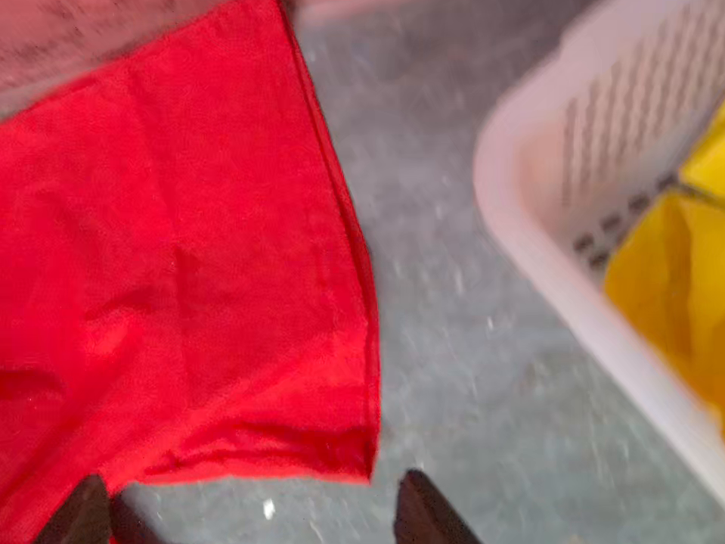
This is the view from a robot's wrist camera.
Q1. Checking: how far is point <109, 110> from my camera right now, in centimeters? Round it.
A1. 34cm.

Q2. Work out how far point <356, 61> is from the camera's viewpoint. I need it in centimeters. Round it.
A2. 33cm.

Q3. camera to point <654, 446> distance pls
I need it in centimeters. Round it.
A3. 28cm.

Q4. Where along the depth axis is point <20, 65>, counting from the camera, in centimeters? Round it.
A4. 36cm.

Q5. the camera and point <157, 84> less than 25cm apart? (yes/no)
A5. No.

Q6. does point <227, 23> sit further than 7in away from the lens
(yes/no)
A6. Yes.

